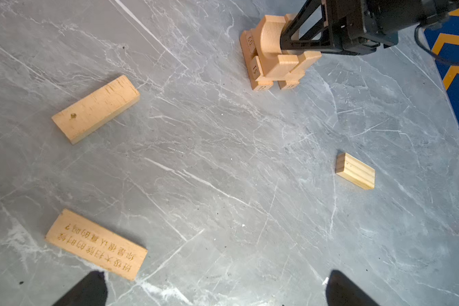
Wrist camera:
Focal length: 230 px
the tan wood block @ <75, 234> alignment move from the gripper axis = left 0.110 m and down 0.048 m
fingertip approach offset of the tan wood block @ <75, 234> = 0.076 m
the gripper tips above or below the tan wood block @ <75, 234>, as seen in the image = below
